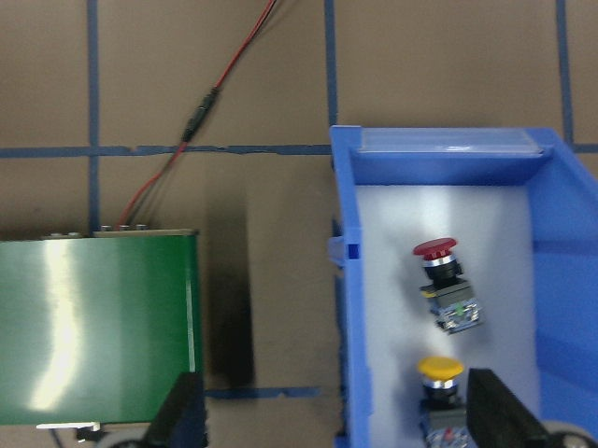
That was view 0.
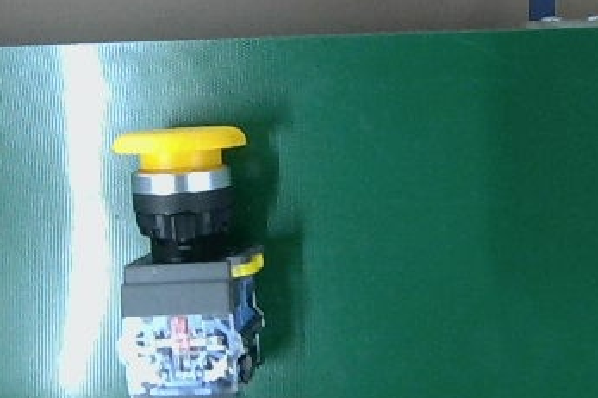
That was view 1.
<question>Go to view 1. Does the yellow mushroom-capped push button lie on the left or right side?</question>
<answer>left</answer>
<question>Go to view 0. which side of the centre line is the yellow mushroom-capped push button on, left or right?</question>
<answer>right</answer>
